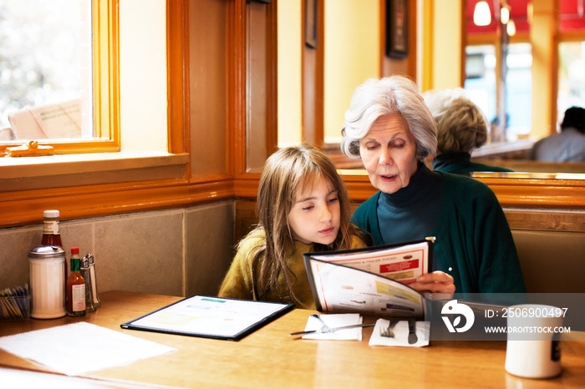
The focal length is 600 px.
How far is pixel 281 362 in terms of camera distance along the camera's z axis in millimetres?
1263

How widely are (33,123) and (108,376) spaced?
1183 mm

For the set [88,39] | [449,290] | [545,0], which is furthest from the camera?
[545,0]

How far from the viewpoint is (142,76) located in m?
2.24

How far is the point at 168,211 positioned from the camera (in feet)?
7.28

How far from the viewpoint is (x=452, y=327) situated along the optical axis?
4.80 feet

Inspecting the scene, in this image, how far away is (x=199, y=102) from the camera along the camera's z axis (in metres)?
2.38

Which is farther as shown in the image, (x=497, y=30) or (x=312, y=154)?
(x=497, y=30)

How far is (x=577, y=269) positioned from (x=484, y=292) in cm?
46

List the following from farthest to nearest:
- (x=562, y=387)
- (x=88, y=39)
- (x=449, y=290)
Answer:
(x=88, y=39) > (x=449, y=290) > (x=562, y=387)

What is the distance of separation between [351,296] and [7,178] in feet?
3.24

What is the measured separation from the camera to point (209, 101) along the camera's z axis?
2453mm

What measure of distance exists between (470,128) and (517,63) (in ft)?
28.9

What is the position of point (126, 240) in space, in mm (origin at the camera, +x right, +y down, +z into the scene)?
(-566, 158, 2037)

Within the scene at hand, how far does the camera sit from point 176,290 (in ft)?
7.52

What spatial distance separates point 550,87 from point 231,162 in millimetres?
9571

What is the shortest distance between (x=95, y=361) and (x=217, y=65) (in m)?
1.53

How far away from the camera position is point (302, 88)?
3447 mm

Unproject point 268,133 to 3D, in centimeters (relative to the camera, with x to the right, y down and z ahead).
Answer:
(-11, -28, 270)

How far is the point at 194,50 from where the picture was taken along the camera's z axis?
91.6 inches

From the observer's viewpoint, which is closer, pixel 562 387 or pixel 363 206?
pixel 562 387

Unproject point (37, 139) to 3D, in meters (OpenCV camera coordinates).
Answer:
(-0.88, -0.19, 2.06)

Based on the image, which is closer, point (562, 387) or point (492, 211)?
point (562, 387)
